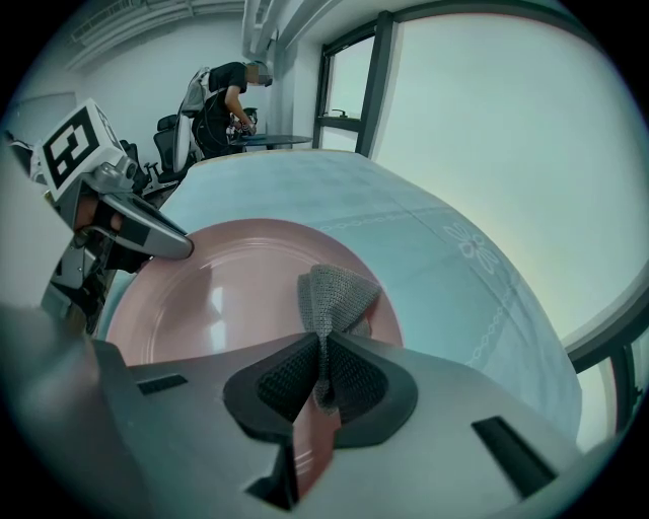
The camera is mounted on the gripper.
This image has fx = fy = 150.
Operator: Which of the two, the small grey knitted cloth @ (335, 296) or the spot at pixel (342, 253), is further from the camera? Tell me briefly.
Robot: The spot at pixel (342, 253) sits farther back.
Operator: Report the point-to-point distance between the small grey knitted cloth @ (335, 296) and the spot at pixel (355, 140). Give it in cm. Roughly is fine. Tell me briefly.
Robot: Looks like 141 centimetres.
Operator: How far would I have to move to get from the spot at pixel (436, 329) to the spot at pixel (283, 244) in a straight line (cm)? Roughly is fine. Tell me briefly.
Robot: approx 20 centimetres
